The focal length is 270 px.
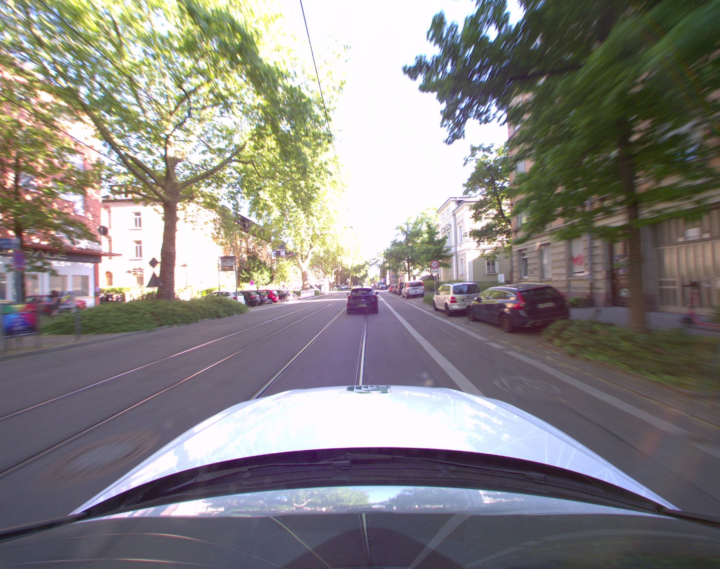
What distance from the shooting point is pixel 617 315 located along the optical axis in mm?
9615

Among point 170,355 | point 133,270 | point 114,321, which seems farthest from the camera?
point 133,270

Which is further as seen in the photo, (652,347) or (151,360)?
(151,360)

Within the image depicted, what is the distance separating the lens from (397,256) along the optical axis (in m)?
34.2

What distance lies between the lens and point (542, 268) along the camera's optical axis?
1671cm

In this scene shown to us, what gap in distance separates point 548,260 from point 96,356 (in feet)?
67.7

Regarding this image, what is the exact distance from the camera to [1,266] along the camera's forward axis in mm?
17172

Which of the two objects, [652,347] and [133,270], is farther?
[133,270]

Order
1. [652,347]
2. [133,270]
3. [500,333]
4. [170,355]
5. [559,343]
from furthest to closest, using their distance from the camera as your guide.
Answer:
[133,270]
[500,333]
[170,355]
[559,343]
[652,347]

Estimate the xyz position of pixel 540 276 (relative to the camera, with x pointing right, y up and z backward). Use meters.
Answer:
(11.38, 0.49, -16.75)

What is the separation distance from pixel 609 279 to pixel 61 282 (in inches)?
1476

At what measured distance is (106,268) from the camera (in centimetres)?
3454

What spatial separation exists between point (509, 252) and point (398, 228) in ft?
46.1

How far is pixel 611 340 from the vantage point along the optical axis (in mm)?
5092

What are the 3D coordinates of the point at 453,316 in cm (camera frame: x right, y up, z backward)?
(469, -155, -1340)

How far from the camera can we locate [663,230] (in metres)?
9.90

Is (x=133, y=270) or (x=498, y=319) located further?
(x=133, y=270)

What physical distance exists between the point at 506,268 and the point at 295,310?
75.0 ft

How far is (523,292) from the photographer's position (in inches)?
323

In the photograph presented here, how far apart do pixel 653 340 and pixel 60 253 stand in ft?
83.9

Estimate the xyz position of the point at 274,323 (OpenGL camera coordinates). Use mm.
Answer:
(-3674, -1658, -11868)

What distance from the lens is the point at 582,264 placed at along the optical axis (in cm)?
1367

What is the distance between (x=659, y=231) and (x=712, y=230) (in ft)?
5.30
